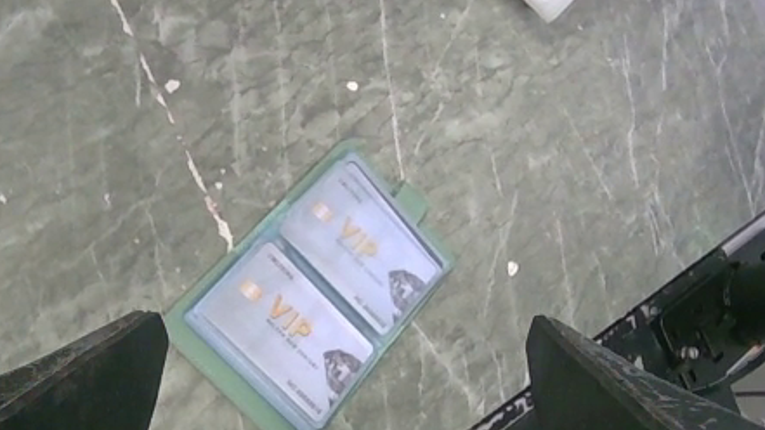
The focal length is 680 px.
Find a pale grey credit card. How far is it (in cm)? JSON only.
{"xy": [344, 226], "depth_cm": 38.7}
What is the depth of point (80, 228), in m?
0.334
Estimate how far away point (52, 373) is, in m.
0.101
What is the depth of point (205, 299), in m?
0.344
